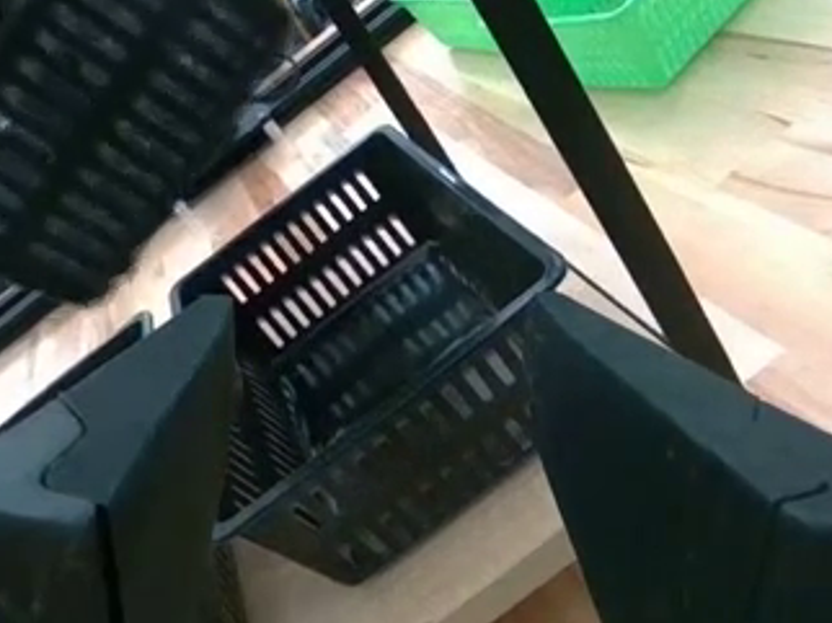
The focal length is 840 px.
Is the black basket @ (383, 277) still farther away than 10 centimetres along the line the tool tip is pointing? Yes or no?
Answer: Yes.
Tell me which way, left or right, the TCP should go for the black basket @ (383, 277).
Answer: Right.
